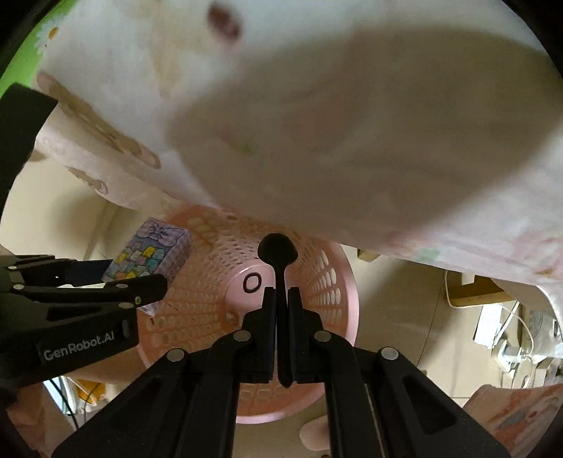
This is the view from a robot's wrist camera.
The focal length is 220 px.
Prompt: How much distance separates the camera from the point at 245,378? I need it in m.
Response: 0.060 m.

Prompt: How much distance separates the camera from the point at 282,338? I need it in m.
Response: 0.088 m.

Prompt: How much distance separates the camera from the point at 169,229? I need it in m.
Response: 0.161 m.

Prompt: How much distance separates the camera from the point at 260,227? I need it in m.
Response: 0.289 m.

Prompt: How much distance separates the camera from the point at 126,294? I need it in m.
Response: 0.092 m.

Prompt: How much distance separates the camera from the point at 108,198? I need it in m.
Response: 0.273 m.

